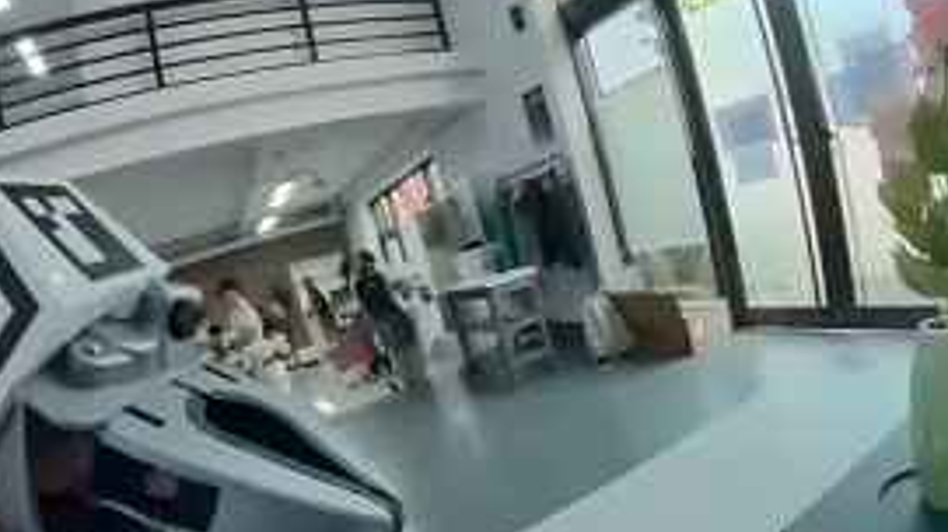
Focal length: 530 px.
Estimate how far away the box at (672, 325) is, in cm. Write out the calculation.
Real size ≈ 67.5 cm
Endpoints: (631, 325), (729, 325)
Size in the image = 729 − 631 = 98 px
Distance from the camera = focal length × real size ÷ size in the image = 530 × 67.5 ÷ 98 = 365.1 cm
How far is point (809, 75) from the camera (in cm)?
265.5
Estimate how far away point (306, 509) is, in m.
0.160
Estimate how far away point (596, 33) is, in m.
3.765
